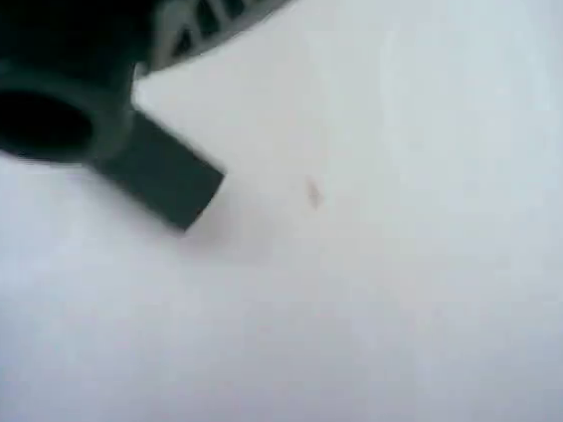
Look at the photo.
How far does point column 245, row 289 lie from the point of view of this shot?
0.148 m
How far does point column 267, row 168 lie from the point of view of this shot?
0.150 m
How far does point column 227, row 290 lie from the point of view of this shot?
0.146 m
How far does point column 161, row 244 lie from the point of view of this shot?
0.139 m
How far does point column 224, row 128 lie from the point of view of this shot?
0.144 m
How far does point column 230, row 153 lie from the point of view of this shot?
0.145 m
